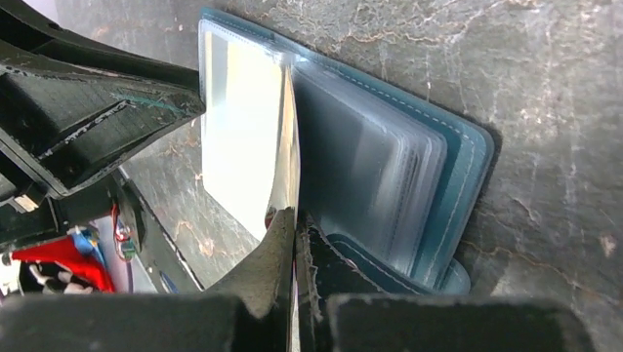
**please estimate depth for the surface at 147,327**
1.3in

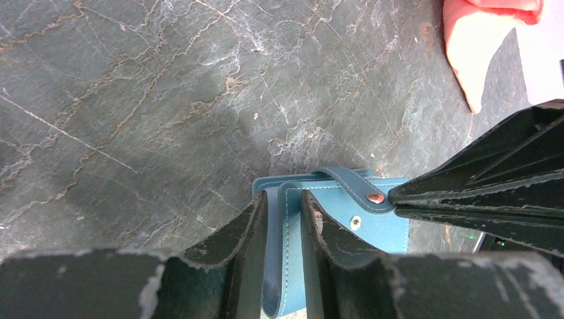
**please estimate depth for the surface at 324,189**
6.3in

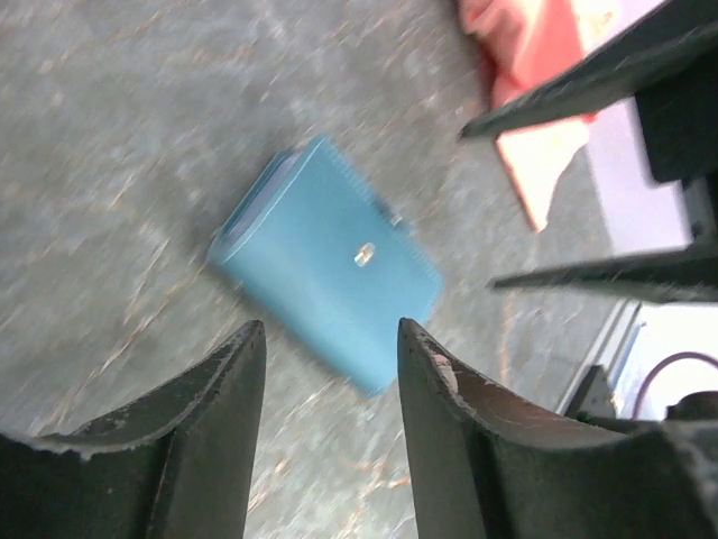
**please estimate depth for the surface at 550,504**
2.0in

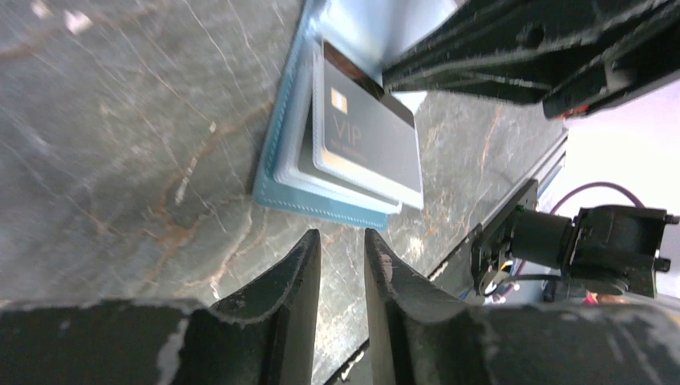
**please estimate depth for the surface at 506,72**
6.2in

